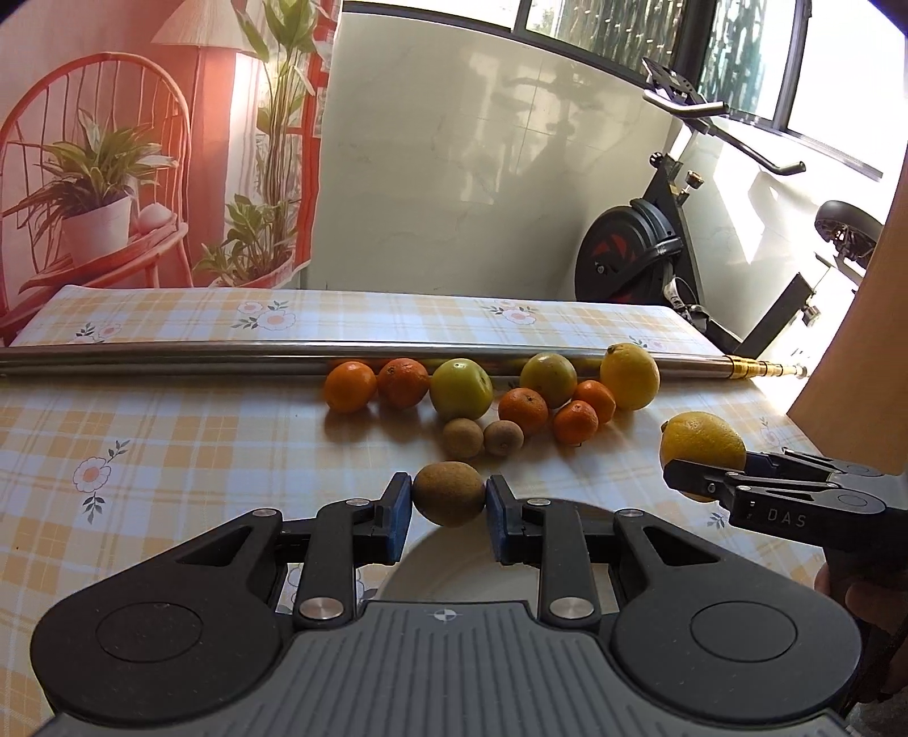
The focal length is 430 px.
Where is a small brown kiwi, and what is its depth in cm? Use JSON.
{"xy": [503, 433], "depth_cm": 28.7}
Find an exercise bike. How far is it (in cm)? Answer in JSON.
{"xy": [635, 257], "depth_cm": 116.9}
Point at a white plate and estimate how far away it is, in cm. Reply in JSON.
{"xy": [452, 564], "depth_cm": 21.0}
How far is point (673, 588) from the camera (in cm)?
6.0
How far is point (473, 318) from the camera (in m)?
0.461
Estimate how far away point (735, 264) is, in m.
1.087
